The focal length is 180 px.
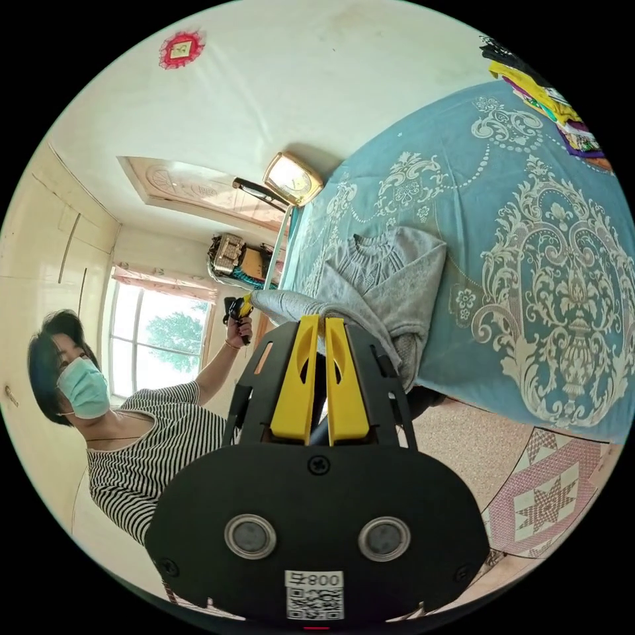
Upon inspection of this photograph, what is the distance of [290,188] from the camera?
3.499ft

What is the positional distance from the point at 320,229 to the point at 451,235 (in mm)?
698

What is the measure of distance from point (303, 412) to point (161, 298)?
3705 mm

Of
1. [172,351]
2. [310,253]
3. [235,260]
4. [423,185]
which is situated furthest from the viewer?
[172,351]

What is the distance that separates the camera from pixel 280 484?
3.9 cm

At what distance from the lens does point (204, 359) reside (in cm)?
297.2

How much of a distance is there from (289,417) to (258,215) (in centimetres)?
221.7

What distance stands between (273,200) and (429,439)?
1917mm

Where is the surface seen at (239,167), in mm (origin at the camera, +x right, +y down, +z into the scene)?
(-559, -1088, 963)

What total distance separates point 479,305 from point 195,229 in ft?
9.973

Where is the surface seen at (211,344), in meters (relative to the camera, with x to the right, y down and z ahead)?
(-1.923, 0.393, 2.988)

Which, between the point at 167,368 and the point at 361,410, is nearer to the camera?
the point at 361,410

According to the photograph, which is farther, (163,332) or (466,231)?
(163,332)

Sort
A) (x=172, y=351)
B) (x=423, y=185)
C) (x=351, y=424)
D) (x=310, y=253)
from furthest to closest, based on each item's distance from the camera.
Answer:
(x=172, y=351)
(x=310, y=253)
(x=423, y=185)
(x=351, y=424)

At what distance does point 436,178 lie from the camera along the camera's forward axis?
13.30 inches

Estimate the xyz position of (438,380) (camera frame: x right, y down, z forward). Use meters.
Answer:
(0.224, 0.109, 0.293)

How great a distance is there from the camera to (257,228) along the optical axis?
2.088m

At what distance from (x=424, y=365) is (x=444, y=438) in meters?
0.645

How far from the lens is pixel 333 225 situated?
773 millimetres

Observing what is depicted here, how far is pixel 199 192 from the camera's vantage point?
1376 mm

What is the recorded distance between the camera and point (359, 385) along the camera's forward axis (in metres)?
0.076

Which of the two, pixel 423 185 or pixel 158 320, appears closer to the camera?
pixel 423 185

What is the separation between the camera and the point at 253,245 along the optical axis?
2479 millimetres
